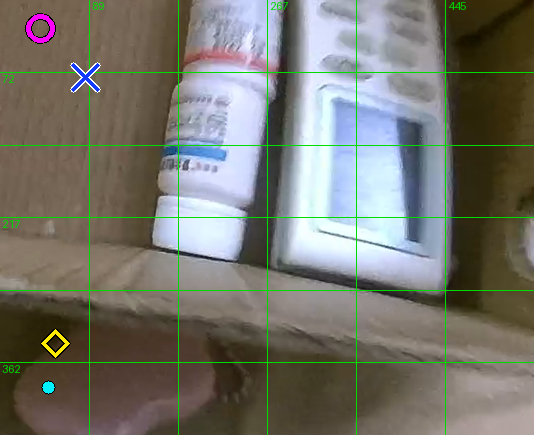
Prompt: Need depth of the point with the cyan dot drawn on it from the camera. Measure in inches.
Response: 4 inches

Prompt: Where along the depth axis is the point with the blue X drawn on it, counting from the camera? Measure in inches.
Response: 6 inches

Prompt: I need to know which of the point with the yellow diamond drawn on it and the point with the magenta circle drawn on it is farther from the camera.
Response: the point with the magenta circle drawn on it

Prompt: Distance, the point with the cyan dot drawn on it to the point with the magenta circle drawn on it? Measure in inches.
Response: 5 inches

